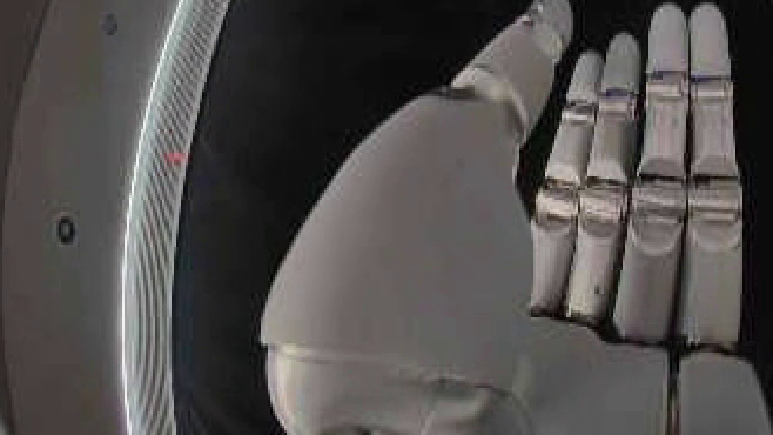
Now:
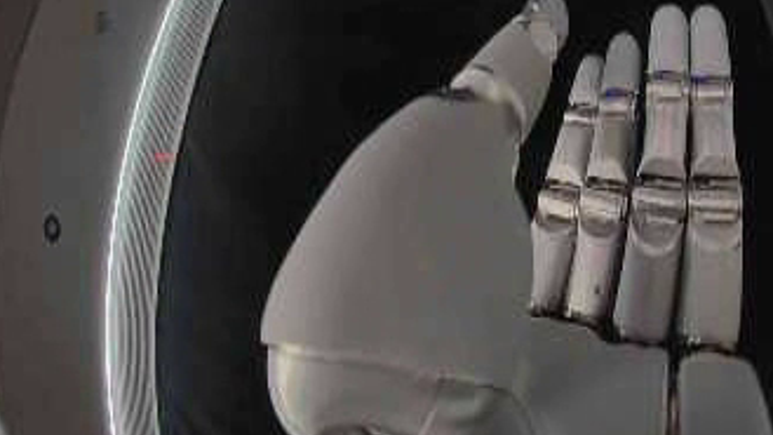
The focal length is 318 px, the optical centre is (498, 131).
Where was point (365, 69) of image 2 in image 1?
[374, 59]
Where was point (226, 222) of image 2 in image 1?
[238, 217]
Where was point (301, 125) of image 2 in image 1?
[312, 118]
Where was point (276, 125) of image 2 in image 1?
[286, 119]
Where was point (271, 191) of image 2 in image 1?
[283, 184]
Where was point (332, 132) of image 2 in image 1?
[343, 123]
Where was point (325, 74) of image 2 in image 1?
[334, 66]
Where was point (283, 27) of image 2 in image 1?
[290, 23]
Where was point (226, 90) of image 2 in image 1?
[235, 88]
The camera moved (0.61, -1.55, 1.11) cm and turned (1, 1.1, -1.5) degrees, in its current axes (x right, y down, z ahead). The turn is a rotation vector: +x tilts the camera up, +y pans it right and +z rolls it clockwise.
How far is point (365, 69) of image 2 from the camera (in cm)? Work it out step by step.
Match in image 1: (374, 59)
Lens distortion: too large to triangulate
Estimated depth ≈ 73.0 cm
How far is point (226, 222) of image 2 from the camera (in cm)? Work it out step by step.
Match in image 1: (238, 217)
Lens distortion: too large to triangulate
Estimated depth ≈ 75.6 cm
